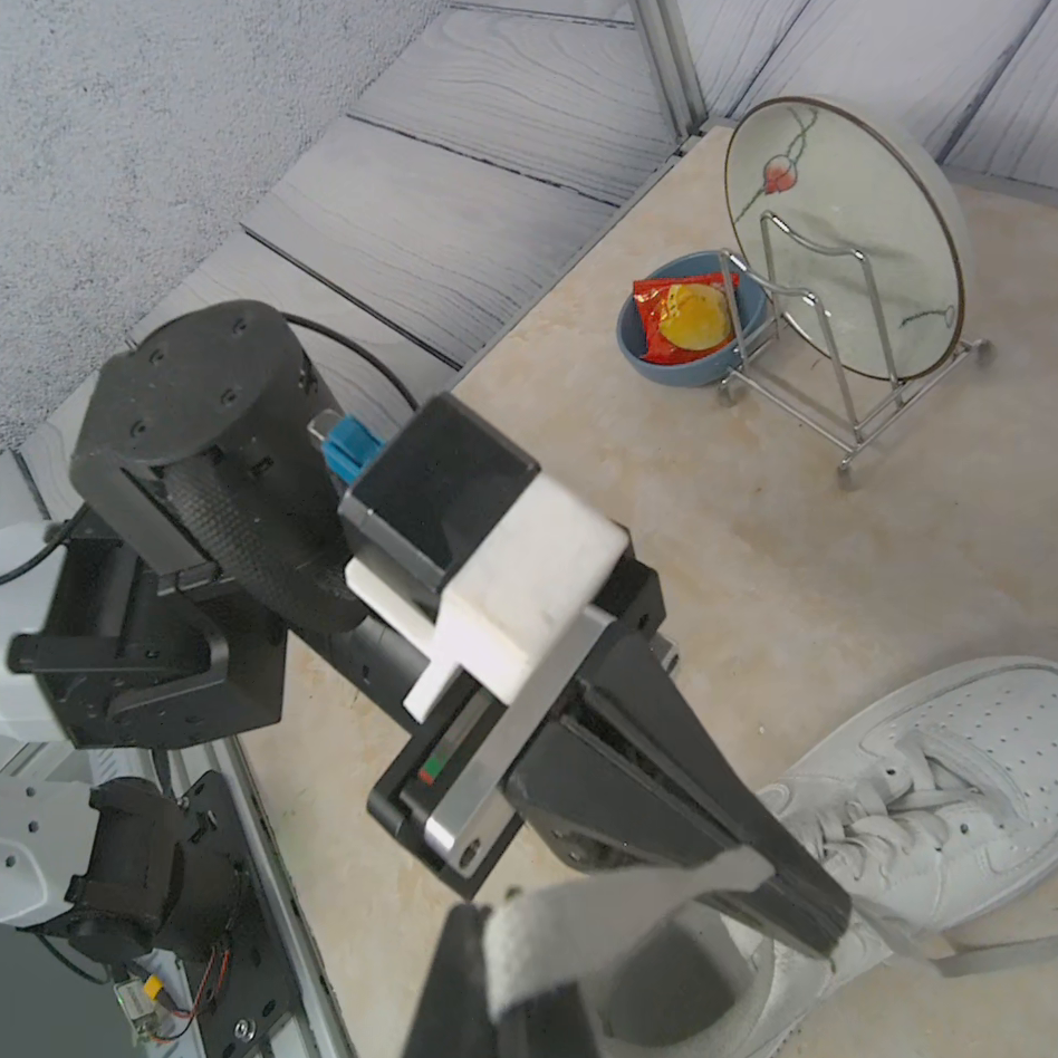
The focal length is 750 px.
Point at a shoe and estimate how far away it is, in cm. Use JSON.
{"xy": [950, 796], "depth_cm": 31.6}
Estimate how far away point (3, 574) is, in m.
0.25
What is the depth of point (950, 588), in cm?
42.6
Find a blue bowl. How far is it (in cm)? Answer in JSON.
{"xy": [696, 373], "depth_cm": 55.8}
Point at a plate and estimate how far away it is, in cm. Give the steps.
Pixel: (823, 169)
Endpoints: (746, 115), (960, 337)
Size in the image = √((960 − 746)² + (337 − 115)²) = 308 px
Actual size ≈ 16.7 cm
Distance from the camera = focal length × actual size / size in the image = 750 × 16.7 / 308 = 40.7 cm
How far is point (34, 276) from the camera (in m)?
0.57
